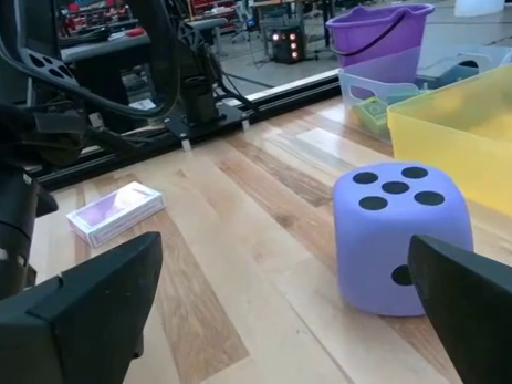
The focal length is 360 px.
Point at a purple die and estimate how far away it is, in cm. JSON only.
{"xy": [399, 200], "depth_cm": 21.9}
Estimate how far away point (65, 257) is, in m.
0.369
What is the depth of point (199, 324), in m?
0.263
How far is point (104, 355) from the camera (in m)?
0.075
